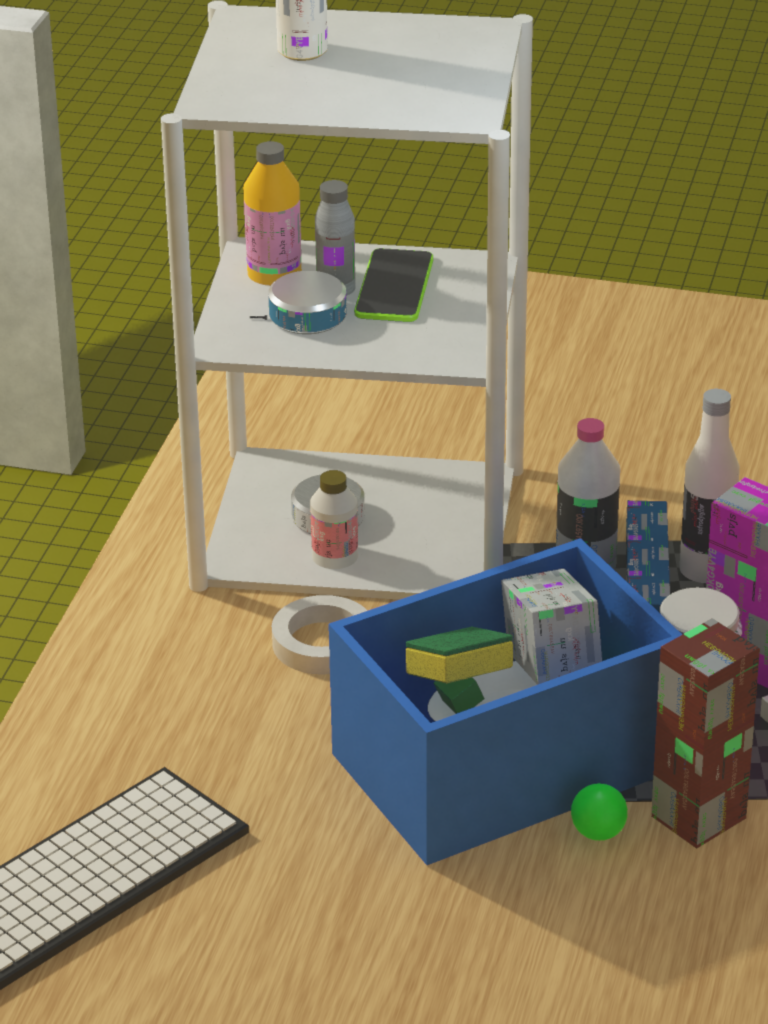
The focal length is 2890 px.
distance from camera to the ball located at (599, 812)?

Approximately 2.87 m.

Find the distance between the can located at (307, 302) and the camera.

Approximately 3.12 m.

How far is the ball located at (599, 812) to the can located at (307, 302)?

Approximately 0.65 m.

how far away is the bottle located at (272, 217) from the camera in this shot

Approximately 3.17 m.

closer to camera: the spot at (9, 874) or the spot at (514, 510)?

The spot at (9, 874).

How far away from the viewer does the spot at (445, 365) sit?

Approximately 3.08 m.

